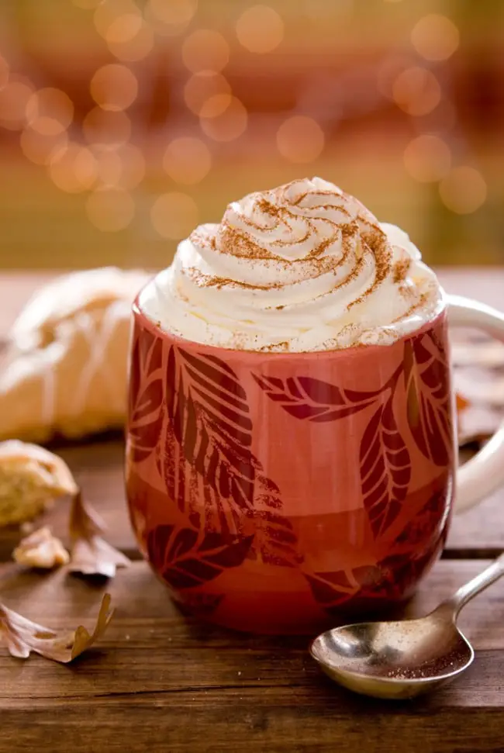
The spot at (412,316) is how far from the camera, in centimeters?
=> 37.6 centimeters
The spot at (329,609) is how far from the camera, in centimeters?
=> 38.9 centimeters
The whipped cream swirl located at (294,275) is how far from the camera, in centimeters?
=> 37.4 centimeters
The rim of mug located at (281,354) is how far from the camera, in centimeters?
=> 36.1 centimeters
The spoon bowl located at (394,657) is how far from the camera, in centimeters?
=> 37.5 centimeters
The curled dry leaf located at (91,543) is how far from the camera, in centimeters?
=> 44.0 centimeters
